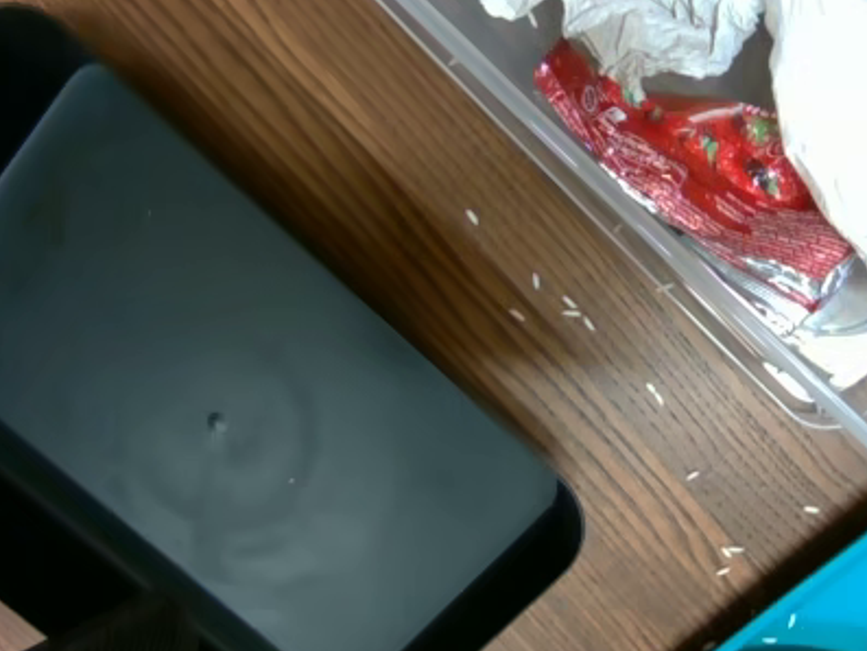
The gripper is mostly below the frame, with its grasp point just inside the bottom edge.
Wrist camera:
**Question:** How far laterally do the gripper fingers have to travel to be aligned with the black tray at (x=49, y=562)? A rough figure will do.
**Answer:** left: 0.21 m

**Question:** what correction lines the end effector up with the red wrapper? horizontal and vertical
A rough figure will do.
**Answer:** right: 0.05 m / up: 0.04 m

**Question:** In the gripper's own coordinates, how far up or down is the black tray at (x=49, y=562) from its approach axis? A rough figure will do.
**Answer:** down: 0.13 m

